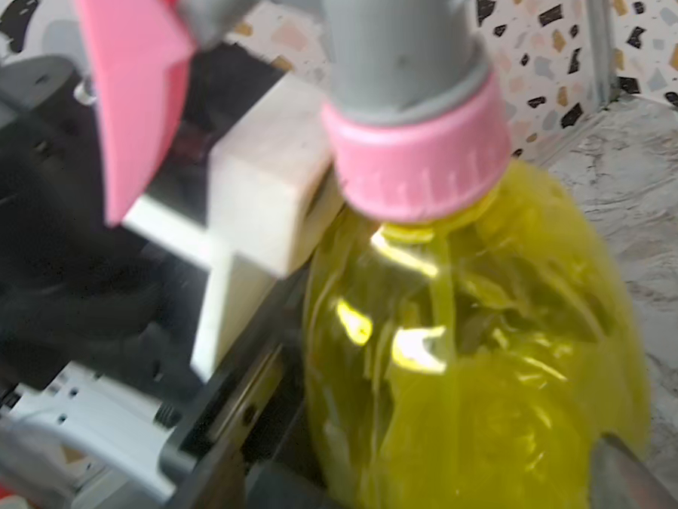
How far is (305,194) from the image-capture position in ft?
0.34

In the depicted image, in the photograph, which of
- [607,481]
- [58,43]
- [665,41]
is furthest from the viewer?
[665,41]

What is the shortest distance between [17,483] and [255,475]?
0.68m

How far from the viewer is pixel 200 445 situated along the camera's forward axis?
0.15 meters

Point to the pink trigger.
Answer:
[133, 43]

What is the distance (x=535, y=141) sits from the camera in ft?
2.82

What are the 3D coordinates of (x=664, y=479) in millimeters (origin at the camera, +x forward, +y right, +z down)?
(447, 294, 187)

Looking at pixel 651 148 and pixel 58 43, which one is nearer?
pixel 58 43

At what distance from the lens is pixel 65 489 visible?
0.73 meters

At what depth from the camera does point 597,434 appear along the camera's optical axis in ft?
0.39

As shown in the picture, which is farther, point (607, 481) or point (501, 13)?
point (501, 13)

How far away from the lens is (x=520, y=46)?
0.76m

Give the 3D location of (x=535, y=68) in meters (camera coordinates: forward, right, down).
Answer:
(0.788, 0.332, -0.293)

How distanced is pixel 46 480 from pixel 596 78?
984 millimetres

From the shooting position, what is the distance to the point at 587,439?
0.12 metres

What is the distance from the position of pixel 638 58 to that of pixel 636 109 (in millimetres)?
84

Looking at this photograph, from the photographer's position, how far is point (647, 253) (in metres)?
0.60
